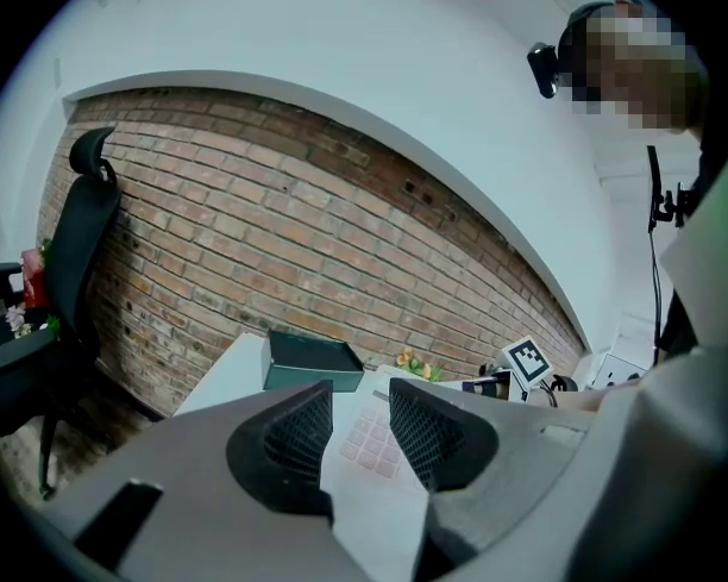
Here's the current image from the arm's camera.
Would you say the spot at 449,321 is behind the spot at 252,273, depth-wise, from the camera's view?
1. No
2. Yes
2
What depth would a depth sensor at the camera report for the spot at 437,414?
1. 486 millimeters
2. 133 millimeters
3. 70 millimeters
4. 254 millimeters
3
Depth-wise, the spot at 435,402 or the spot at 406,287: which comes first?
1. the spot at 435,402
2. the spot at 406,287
1
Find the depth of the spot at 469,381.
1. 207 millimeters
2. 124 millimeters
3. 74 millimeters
1
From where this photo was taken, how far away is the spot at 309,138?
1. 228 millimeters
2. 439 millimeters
2
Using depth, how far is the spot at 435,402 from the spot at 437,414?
6 millimeters.
